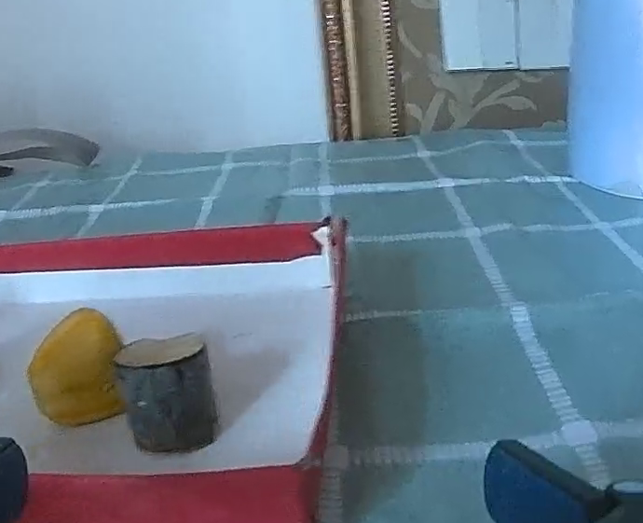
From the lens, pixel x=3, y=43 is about 0.79 meters away.
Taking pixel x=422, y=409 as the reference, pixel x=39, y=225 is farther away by 0.25 meters.
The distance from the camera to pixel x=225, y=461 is 0.23 meters.
